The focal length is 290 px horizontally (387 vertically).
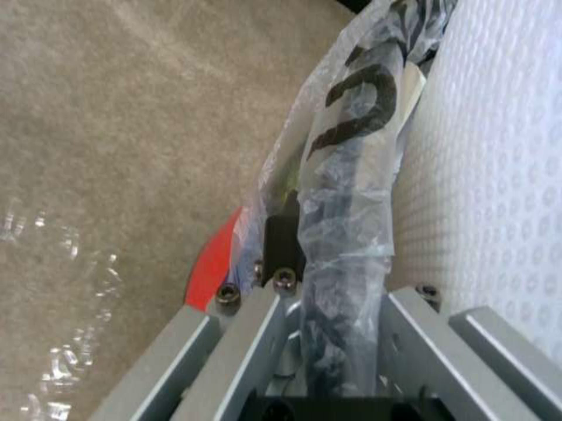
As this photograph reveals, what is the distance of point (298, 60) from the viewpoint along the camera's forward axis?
0.644 metres

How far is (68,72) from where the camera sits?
431 millimetres

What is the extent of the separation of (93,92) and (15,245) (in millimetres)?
198

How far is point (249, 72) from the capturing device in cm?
57.3

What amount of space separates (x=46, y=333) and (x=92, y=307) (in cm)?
4.6

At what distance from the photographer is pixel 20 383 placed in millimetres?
295

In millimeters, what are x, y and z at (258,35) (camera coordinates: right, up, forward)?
(-47, 282, 621)

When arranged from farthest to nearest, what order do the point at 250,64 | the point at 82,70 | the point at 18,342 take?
the point at 250,64, the point at 82,70, the point at 18,342

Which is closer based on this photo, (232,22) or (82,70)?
(82,70)

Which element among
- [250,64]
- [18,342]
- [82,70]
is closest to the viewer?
[18,342]

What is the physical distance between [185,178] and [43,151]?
183 mm

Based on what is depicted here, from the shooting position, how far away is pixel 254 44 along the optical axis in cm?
60.6

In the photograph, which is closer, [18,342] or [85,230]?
[18,342]

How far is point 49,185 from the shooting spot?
1.211 feet

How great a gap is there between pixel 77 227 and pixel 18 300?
0.083m

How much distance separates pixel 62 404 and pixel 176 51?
17.15 inches

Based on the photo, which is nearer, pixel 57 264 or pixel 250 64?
pixel 57 264

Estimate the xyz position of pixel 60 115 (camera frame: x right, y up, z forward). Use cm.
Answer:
(-31.5, 9.9, 40.5)

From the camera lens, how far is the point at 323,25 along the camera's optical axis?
0.725m

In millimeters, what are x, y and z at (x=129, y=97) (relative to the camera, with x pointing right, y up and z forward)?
(-241, 132, 455)

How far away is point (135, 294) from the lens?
0.363 m

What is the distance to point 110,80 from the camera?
1.487 ft

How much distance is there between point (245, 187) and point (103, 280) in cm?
22.5
